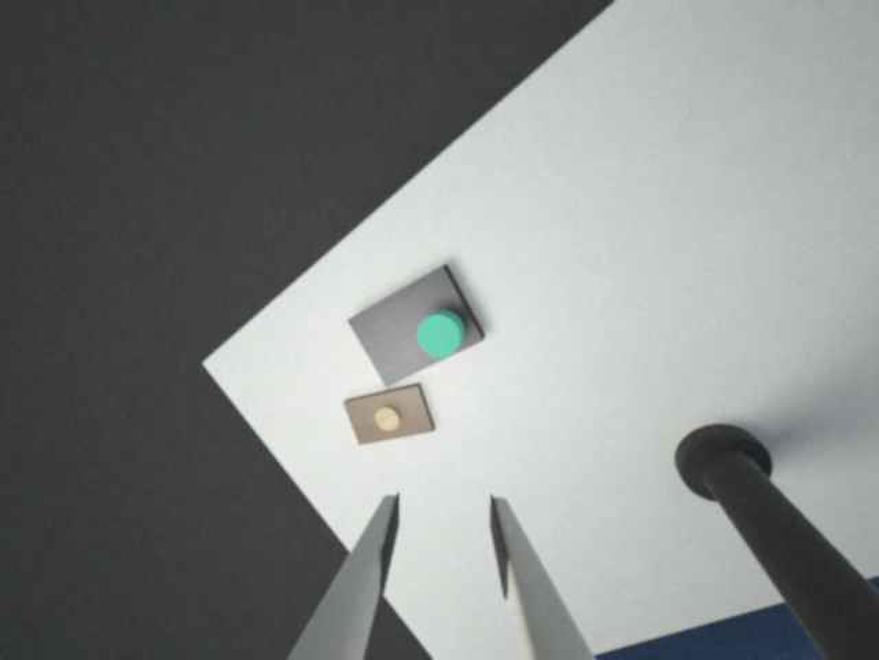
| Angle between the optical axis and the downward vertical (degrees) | 20° |
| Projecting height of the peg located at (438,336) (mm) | 26 mm |
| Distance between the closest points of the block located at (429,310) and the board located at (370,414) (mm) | 11 mm |
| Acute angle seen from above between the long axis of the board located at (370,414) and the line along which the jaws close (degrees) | 19° |
